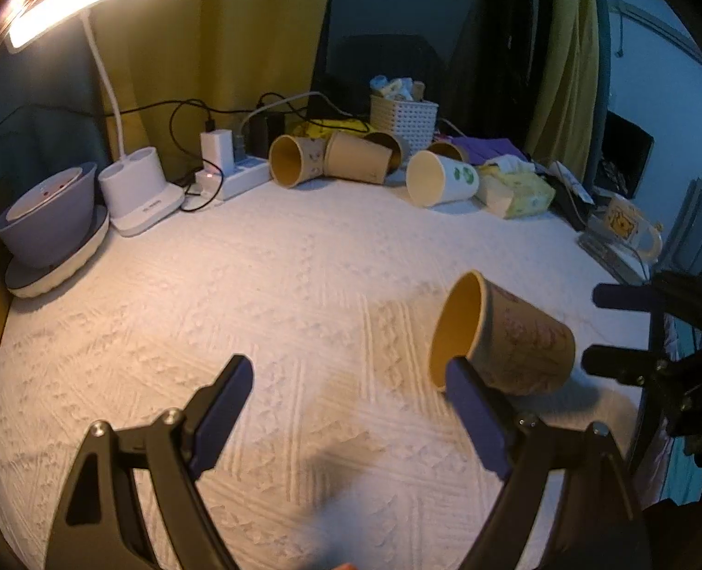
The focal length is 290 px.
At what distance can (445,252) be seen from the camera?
0.916 ft

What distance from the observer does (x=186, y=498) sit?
0.137 feet

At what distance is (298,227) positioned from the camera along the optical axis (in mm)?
289

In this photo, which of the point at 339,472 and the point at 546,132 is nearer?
the point at 339,472

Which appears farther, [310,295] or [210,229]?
[210,229]

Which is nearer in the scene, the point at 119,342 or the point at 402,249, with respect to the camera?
the point at 119,342

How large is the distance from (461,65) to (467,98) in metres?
0.149

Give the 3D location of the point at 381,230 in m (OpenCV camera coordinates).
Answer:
(0.033, -0.059, 0.299)

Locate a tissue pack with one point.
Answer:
(517, 195)

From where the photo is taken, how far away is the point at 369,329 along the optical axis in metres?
0.200

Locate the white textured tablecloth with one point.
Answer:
[256, 311]

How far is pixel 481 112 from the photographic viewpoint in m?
0.892

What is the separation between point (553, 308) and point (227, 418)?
286mm

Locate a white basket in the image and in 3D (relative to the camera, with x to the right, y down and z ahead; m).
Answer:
(402, 116), at (0.089, -0.288, 0.416)

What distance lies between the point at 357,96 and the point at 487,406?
2.109 ft

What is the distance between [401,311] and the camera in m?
0.215

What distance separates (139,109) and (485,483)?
0.487 metres

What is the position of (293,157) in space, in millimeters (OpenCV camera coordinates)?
(-79, -177, 358)

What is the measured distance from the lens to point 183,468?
5.1 centimetres

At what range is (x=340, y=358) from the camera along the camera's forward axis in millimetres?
180
